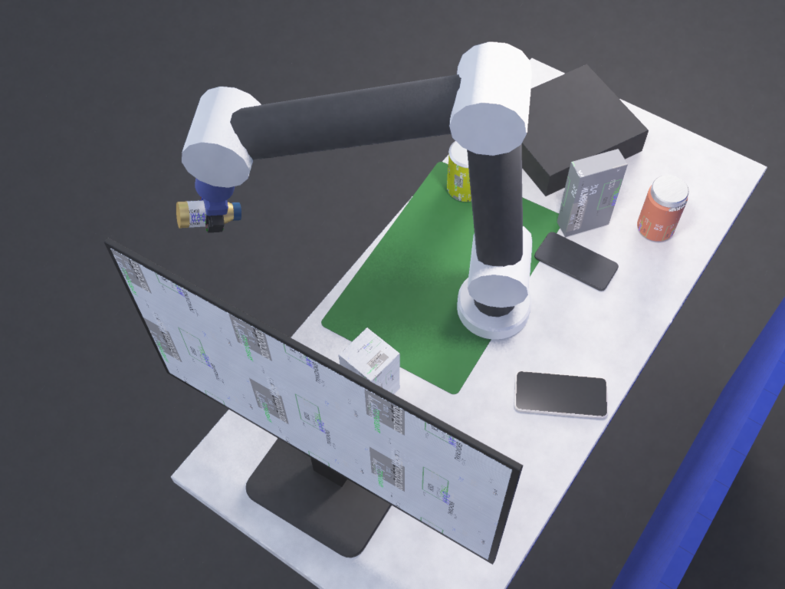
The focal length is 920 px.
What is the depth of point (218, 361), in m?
1.284
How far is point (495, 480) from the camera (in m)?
1.057
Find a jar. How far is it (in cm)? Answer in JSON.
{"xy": [662, 208], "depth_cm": 163.9}
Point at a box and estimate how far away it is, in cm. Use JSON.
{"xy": [372, 360], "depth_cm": 145.3}
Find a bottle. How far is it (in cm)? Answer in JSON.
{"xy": [198, 213], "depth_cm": 149.3}
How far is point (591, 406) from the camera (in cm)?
153.7
